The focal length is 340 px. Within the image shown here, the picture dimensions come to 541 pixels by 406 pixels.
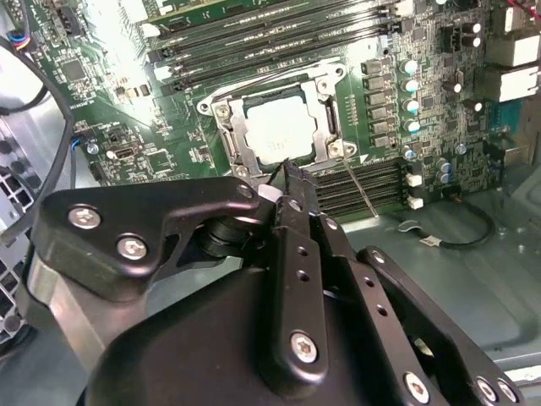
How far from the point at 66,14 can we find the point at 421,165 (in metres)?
0.250

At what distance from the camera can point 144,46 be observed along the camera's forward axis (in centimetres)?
21.1

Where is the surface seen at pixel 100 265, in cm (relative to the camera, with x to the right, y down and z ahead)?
(-3.2, 1.2, 6.4)

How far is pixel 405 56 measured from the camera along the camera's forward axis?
0.717 feet

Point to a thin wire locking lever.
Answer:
(359, 188)

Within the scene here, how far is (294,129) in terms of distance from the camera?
23.2 centimetres

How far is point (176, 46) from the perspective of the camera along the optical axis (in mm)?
207

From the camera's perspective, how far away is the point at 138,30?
0.679ft

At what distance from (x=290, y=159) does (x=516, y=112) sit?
0.158 m

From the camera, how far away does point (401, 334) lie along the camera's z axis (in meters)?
0.077

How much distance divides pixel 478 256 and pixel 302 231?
166 mm

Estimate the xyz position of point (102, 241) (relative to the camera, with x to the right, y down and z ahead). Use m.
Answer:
(-0.033, 0.008, 0.067)

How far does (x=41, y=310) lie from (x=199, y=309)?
0.038 metres

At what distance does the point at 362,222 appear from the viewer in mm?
277

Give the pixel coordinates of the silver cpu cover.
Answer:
[323,112]

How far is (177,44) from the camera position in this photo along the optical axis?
207 millimetres

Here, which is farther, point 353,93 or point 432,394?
point 353,93

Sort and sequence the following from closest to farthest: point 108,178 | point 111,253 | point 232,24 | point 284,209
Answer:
point 111,253 < point 284,209 < point 232,24 < point 108,178

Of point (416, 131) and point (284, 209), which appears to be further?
point (416, 131)
